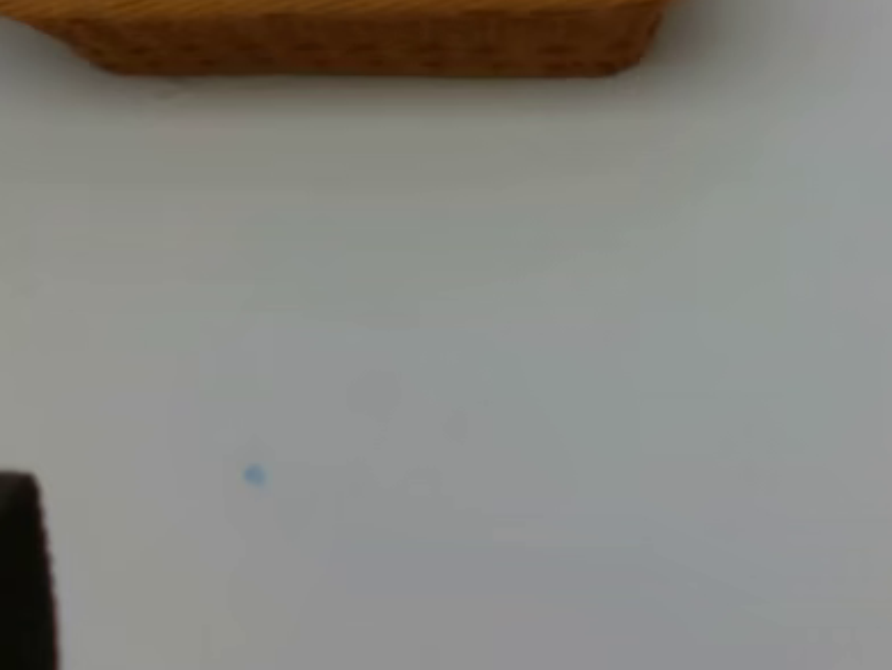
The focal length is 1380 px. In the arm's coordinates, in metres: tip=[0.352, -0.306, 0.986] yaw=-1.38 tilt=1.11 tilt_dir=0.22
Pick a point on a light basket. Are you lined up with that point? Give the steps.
Light basket: at (333, 19)
Spot straight below the gripper: below the picture
Error right in the picture ≈ -0.074 m
Error up in the picture ≈ 0.312 m
Picture right, in the arm's axes = (cos(yaw), sin(yaw)) = (cos(-1.38), sin(-1.38)) = (0.190, -0.982)
Picture up, in the arm's axes = (-sin(yaw), cos(yaw)) = (0.982, 0.190)
Move = error right × picture right + error up × picture up = -0.074 × (0.190, -0.982) + 0.312 × (0.982, 0.190) = (0.292, 0.132) m
Target = tip + move = (0.352, -0.306) + (0.292, 0.132) = (0.644, -0.174) m
Length of the move = √(0.292² + 0.132²) = 0.320 m
Lined up (within 0.02 m)? 0.320 ≥ 0.02, so no
